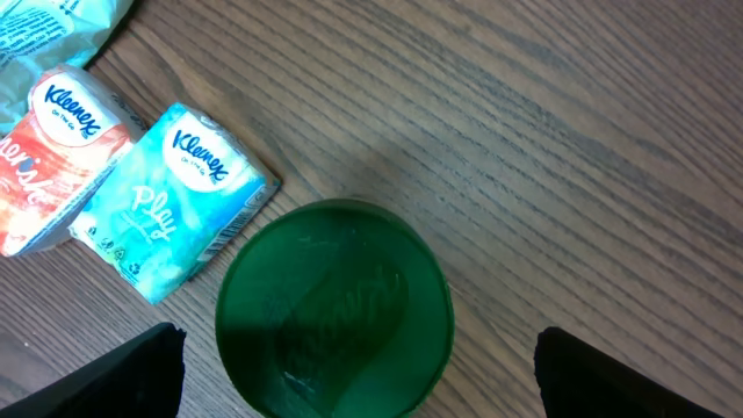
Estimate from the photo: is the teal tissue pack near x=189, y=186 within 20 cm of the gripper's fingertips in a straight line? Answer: yes
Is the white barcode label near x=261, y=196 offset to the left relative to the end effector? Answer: yes
